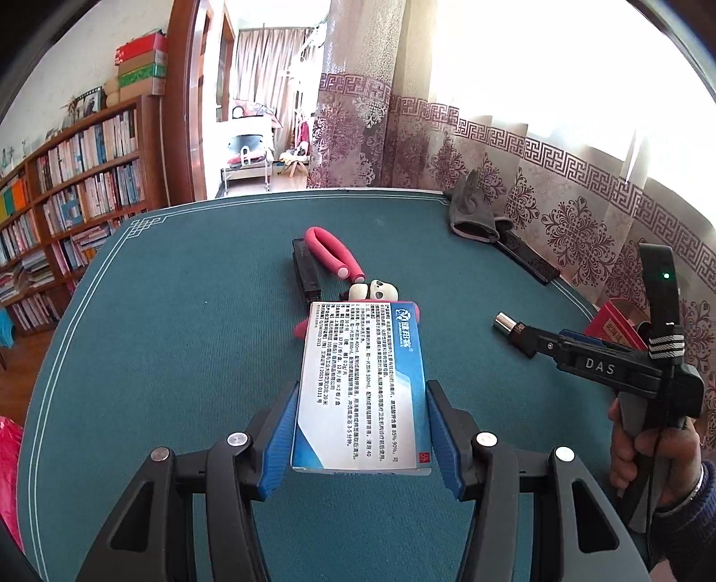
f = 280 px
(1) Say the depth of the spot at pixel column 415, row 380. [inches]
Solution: About 4.5 in.
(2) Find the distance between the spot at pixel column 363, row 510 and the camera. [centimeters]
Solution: About 14.4 cm.
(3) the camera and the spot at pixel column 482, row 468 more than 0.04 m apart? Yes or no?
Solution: Yes.
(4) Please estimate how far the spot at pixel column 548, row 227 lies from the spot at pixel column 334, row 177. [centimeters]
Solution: About 46.1 cm.
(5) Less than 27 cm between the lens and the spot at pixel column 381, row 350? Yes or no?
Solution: Yes.
